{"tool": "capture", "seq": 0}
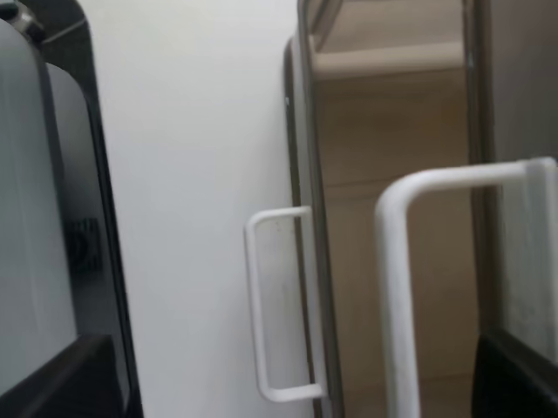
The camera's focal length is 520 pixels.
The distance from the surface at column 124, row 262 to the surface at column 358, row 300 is 14.7 centimetres.
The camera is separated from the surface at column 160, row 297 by 32.3 centimetres.
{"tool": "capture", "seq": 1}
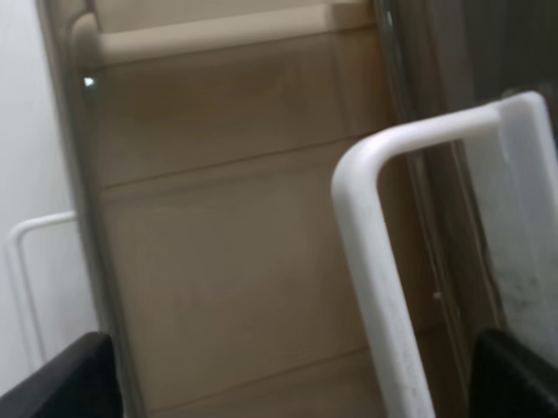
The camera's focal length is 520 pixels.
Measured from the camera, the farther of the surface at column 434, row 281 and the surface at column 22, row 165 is the surface at column 434, row 281.
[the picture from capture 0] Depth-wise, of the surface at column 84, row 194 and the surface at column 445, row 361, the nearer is the surface at column 445, row 361.
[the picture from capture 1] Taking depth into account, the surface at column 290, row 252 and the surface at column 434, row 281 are 9.8 centimetres apart.
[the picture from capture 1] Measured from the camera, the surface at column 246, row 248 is 31.0 centimetres away.
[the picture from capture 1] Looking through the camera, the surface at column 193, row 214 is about 30.3 centimetres away.
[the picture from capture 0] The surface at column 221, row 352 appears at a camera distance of 32.7 centimetres.
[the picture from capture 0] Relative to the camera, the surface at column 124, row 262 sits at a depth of 32.1 centimetres.
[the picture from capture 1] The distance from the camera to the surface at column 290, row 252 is 31.7 centimetres.
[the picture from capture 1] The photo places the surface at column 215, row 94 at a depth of 30.4 centimetres.
